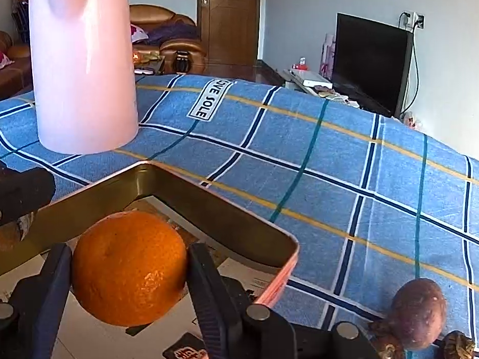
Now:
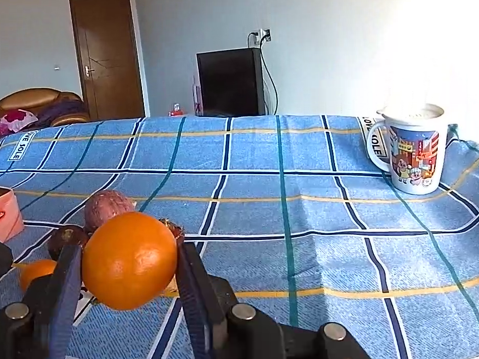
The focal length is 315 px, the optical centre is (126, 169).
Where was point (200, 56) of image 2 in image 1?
[341, 17]
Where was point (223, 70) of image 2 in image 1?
[364, 40]
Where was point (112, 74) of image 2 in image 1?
[231, 7]
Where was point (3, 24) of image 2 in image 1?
out of view
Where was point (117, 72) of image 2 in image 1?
[236, 6]
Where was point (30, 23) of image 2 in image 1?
out of view
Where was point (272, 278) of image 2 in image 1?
out of view
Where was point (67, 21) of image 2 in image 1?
out of view
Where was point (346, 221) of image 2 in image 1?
out of view
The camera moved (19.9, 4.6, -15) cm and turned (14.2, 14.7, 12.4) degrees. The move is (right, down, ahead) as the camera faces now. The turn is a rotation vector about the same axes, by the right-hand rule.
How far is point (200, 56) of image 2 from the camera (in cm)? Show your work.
Match in image 1: (341, 17)
Lens distortion: too large to triangulate
Estimated depth ≈ 211.3 cm
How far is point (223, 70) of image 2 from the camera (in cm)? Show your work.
Match in image 1: (364, 40)
Lens distortion: too large to triangulate
Estimated depth ≈ 183.4 cm
